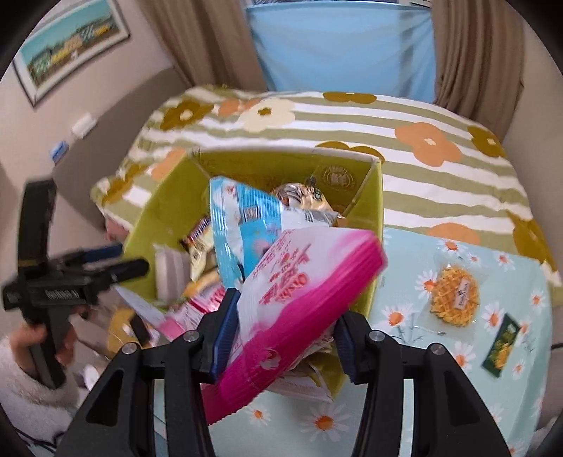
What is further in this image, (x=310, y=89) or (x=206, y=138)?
(x=310, y=89)

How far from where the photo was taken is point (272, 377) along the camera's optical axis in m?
0.070

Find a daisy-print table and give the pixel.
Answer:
[457, 352]

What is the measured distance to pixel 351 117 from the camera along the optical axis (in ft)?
2.550

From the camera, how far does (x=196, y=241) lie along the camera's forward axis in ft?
0.951

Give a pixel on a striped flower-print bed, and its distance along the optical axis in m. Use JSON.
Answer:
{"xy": [422, 116], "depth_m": 0.703}

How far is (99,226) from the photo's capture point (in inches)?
35.36

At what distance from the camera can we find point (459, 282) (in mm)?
221

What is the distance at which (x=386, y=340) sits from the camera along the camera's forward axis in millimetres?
70

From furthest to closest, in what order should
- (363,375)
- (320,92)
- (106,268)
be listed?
1. (320,92)
2. (106,268)
3. (363,375)

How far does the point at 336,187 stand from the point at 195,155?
23.6 centimetres

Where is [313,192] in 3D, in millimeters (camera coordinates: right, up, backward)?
(38, 58, -251)

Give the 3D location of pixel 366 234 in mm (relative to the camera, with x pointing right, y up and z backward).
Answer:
(30, 2, -73)

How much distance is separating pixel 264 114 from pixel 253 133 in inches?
5.32

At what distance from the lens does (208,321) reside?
8.7 cm

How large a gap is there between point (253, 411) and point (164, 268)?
0.782 feet

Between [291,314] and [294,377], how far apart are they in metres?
0.110

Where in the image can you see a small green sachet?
[501, 346]

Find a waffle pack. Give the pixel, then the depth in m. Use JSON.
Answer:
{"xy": [454, 295], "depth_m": 0.218}

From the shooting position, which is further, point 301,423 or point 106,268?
point 301,423

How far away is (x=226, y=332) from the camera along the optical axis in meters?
0.083
